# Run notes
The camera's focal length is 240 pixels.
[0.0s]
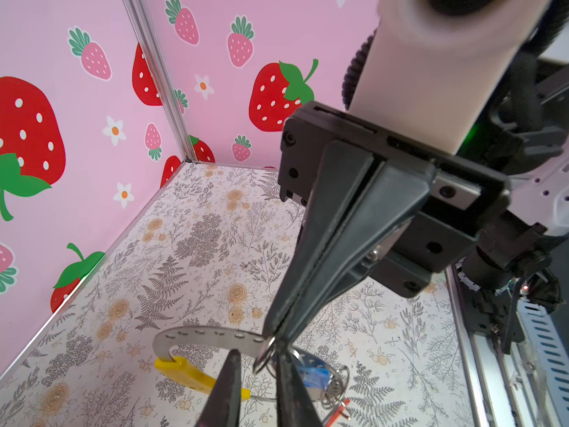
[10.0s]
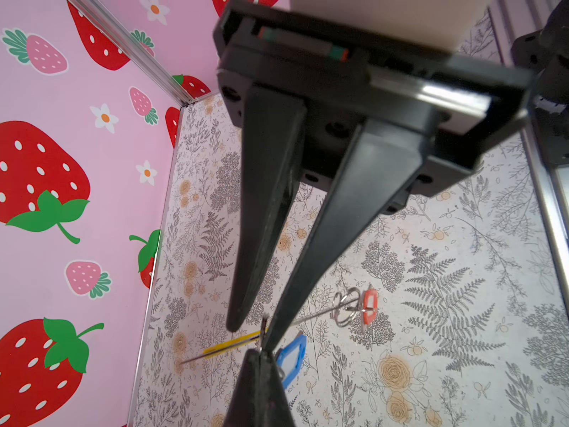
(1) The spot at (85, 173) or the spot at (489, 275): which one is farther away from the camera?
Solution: spot at (85, 173)
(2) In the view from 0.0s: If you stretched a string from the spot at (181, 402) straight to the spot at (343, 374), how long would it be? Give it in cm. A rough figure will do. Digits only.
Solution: 25
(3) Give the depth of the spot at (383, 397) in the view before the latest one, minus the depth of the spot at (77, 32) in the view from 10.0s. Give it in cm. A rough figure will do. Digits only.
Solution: -16
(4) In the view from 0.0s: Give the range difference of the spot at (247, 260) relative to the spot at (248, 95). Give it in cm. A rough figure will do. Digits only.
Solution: -15
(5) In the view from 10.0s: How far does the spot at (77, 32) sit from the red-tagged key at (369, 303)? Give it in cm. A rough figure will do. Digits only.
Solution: 79
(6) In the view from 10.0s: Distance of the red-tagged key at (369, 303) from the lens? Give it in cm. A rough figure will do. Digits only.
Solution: 38
